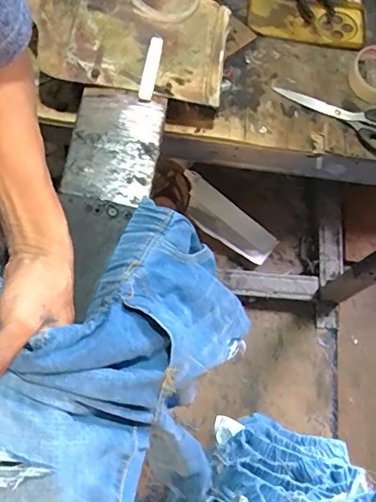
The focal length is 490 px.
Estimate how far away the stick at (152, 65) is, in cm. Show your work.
Edge pixels: (158, 36), (143, 102)
True size ≈ 7.7 cm
Apparent size = √((158 - 143)² + (102 - 36)²) = 68 px
Depth = focal length · true size / apparent size = 490 · 7.7 / 68 = 55.5 cm
